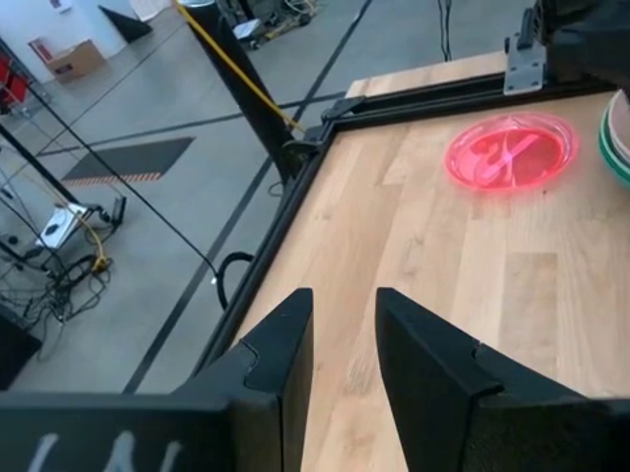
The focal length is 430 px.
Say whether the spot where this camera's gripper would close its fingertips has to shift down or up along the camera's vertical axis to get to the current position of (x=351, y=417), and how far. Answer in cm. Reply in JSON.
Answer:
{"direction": "down", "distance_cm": 15.2}

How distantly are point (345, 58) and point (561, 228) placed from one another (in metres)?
3.447

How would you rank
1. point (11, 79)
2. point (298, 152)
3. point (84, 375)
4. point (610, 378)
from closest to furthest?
point (610, 378) < point (298, 152) < point (84, 375) < point (11, 79)

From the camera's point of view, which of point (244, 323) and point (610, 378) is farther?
point (244, 323)

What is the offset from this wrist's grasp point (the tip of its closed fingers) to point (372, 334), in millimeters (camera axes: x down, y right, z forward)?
(87, 54, 350)

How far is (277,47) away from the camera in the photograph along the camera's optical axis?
4.473 m

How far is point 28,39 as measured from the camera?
5.597 metres

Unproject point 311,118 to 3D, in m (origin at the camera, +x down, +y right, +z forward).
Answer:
(-0.834, -0.026, 3.031)

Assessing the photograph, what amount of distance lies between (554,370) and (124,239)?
2994 millimetres

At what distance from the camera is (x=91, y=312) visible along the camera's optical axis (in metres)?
2.448

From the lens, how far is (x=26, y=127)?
5.395m

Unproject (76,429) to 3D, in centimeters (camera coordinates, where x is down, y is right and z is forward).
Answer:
(1.6, -2.0, 3.4)

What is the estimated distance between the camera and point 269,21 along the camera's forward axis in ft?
16.696

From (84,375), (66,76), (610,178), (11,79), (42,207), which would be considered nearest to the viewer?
(610,178)

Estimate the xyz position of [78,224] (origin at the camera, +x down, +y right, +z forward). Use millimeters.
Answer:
(-80, -1715, 3018)

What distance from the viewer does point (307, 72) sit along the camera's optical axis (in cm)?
366.9

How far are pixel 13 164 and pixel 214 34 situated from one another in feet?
11.523

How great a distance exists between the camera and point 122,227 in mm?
3057

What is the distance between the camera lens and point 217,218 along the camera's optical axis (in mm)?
2657

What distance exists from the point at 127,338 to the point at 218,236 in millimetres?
744

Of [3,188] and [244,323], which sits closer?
[244,323]

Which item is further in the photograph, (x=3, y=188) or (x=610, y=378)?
(x=3, y=188)

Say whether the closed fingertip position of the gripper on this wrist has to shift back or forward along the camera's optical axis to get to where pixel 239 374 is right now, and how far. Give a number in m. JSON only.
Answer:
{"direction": "back", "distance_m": 0.047}

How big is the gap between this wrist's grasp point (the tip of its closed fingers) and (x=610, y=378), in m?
0.338

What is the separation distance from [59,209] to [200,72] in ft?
8.743

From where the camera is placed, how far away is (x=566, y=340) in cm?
37.6

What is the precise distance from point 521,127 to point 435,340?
1.992 feet
